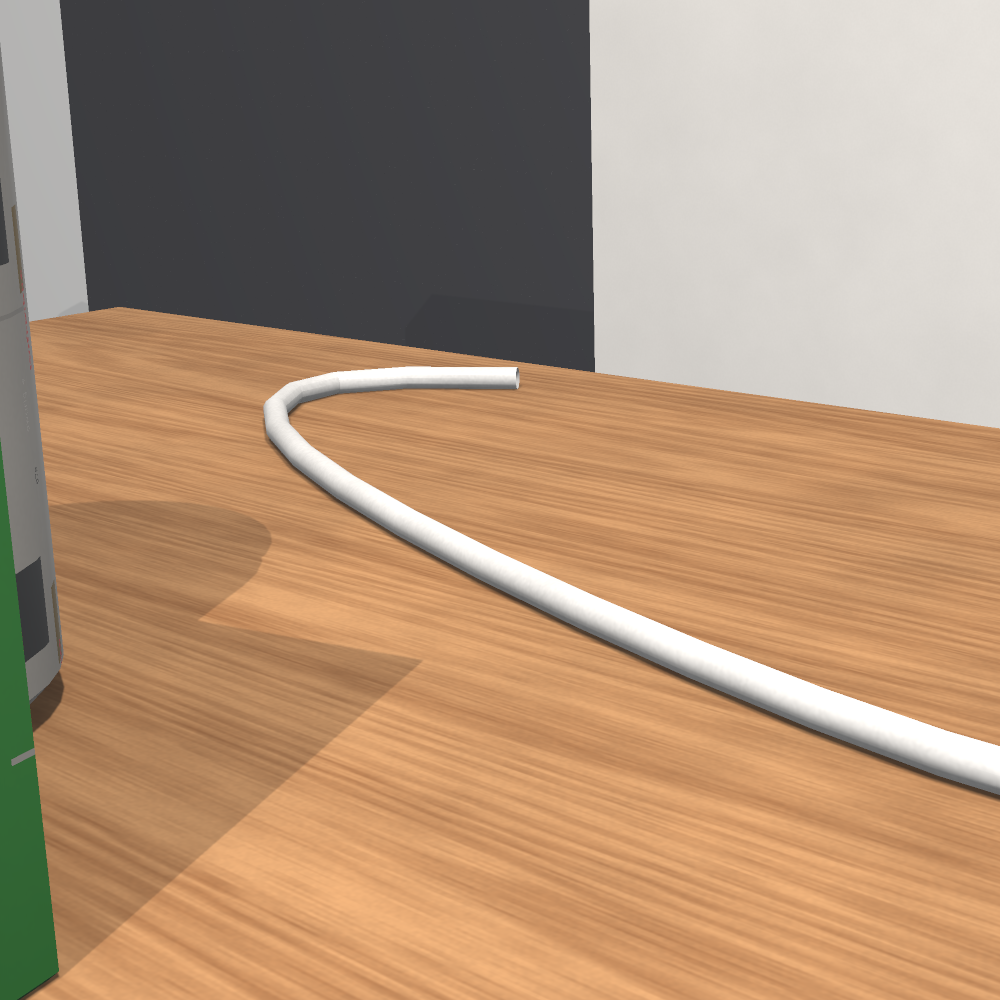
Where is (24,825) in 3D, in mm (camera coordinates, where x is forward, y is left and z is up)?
(159, 44, -30)

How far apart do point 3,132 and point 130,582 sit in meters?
0.10

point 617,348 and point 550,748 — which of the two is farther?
point 617,348

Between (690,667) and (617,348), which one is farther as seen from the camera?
(617,348)

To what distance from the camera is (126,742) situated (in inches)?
8.68

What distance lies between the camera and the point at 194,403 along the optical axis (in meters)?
0.42

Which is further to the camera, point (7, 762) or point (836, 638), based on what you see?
point (836, 638)

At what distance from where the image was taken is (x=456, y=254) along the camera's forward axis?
1677 millimetres

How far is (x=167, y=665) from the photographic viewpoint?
0.25 metres

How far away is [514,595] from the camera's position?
27.0 centimetres

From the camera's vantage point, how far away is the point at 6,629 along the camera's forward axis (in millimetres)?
154

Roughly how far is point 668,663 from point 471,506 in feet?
0.31

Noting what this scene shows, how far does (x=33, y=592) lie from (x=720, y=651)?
91 millimetres

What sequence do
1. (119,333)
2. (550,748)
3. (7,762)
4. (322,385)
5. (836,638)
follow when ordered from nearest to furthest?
(7,762), (550,748), (836,638), (322,385), (119,333)

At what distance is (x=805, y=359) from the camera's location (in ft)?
2.38

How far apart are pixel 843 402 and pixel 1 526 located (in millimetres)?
596

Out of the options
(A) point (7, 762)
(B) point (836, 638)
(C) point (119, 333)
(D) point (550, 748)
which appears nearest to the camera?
(A) point (7, 762)

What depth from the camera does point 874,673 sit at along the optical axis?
0.774 ft

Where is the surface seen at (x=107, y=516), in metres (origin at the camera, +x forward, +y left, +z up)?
(0.326, 0.075, -0.003)

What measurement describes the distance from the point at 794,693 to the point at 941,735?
0.072 feet

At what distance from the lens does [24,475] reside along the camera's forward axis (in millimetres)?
217

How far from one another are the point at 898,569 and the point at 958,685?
0.05 m

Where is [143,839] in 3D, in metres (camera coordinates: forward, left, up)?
(0.194, 0.040, -0.039)
